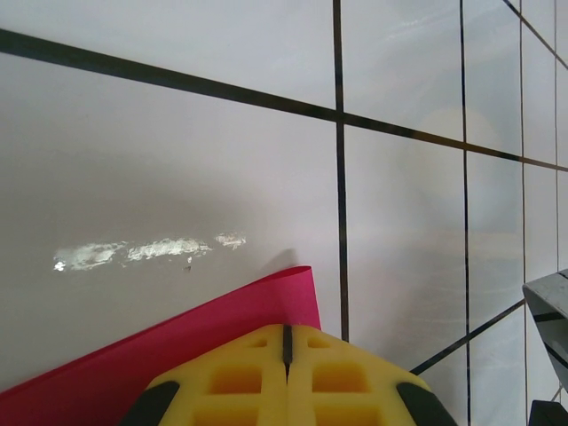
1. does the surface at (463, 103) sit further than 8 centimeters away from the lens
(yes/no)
yes
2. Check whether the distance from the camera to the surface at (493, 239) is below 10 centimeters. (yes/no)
no
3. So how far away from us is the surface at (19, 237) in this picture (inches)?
2.4
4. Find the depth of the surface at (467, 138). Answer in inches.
7.2
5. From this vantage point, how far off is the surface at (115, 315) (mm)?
70
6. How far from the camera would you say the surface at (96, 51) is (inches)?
2.7
